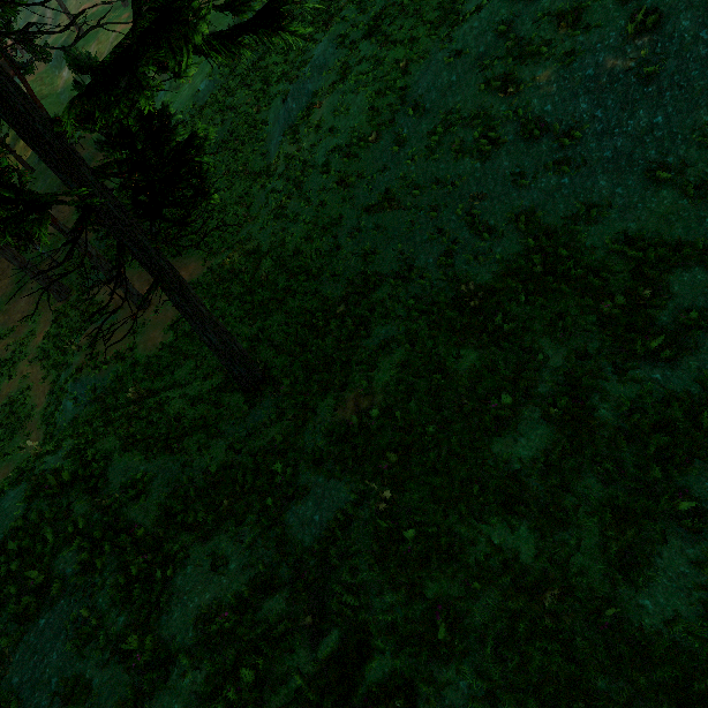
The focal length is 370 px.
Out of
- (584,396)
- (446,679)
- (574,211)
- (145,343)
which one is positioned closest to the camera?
(446,679)

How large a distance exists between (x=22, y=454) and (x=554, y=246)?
27.8m

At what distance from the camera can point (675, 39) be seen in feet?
27.7

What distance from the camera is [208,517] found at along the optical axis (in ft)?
30.1

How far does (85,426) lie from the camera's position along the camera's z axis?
14.2 meters

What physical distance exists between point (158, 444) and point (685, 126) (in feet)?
52.1

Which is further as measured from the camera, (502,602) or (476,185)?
(476,185)

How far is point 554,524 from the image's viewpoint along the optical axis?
6.22 metres

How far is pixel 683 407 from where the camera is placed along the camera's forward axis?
6.78 metres

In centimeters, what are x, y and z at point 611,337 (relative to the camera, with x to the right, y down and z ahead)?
(549, -36, 795)

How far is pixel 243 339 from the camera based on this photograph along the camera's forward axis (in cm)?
1560

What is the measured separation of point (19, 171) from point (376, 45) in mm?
16614

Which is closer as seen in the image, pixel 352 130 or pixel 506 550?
pixel 506 550

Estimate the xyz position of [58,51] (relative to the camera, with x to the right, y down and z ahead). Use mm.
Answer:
(-45553, -46549, 56429)

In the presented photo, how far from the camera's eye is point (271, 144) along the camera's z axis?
74.9ft

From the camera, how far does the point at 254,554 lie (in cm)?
819

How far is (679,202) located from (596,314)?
308 centimetres

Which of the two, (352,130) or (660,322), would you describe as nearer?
(660,322)

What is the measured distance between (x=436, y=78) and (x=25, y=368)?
30.1 meters

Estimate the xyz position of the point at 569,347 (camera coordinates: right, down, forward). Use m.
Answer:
(4.71, -0.14, 8.17)

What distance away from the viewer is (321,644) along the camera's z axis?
6.44m

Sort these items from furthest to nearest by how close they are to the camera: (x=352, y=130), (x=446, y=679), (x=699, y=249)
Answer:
(x=352, y=130), (x=699, y=249), (x=446, y=679)

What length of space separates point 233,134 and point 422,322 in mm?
22082
